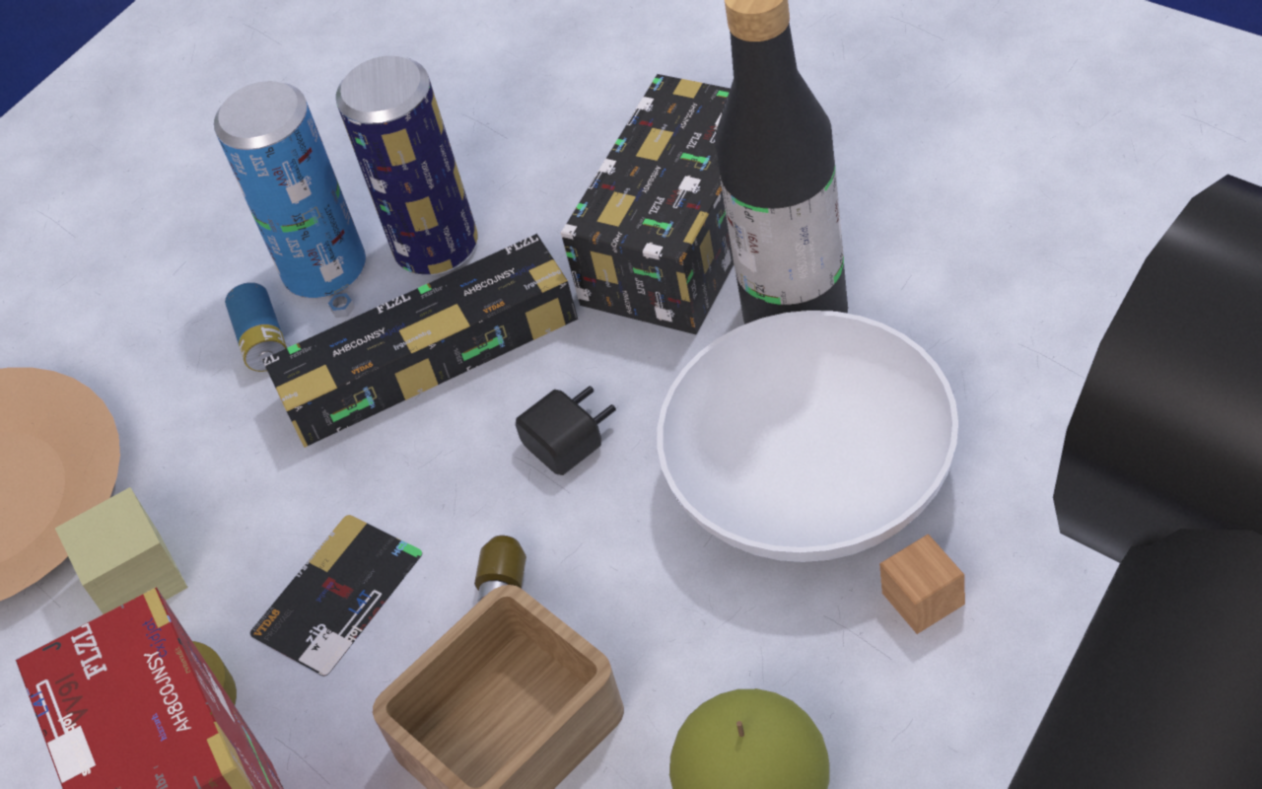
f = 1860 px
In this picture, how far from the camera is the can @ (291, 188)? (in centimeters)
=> 104.0
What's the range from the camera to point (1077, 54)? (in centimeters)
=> 114.6
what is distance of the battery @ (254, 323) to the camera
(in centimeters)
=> 107.5
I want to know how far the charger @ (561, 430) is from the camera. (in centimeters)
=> 99.2
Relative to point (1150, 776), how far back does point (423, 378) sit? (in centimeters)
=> 63.2
